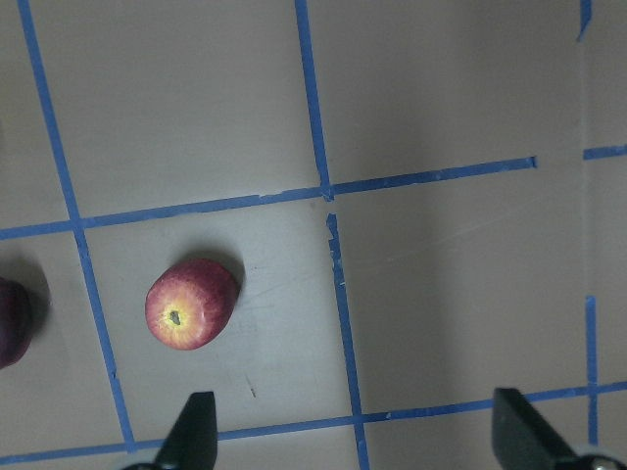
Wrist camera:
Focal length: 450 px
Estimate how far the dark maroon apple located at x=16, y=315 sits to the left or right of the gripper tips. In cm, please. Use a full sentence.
The left/right gap between the gripper fingers and the dark maroon apple located at x=16, y=315 measures 28.3cm left.
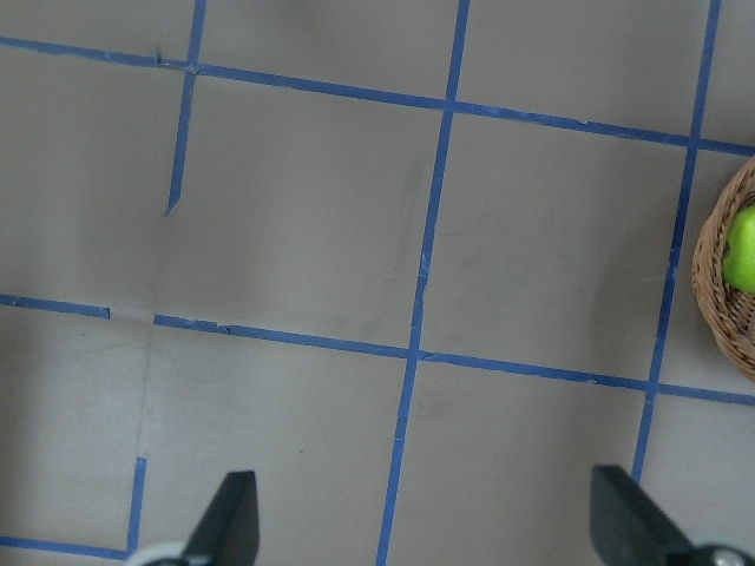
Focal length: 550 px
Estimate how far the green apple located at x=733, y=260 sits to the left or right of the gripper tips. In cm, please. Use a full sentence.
The left/right gap between the gripper fingers and the green apple located at x=733, y=260 measures 28.6cm right.
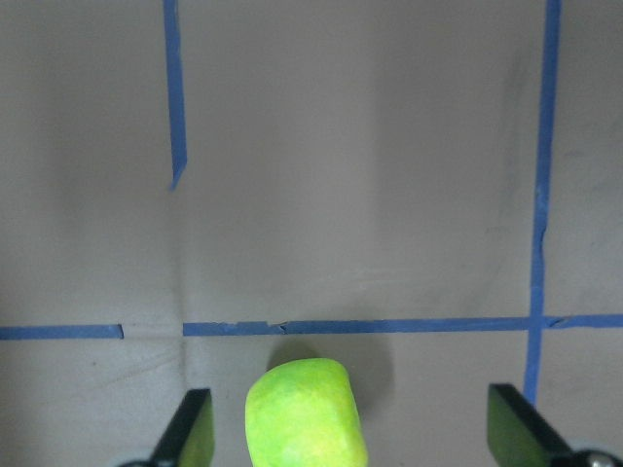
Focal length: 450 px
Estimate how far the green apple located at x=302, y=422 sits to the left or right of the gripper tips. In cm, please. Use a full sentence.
The left/right gap between the gripper fingers and the green apple located at x=302, y=422 measures 1.9cm left.
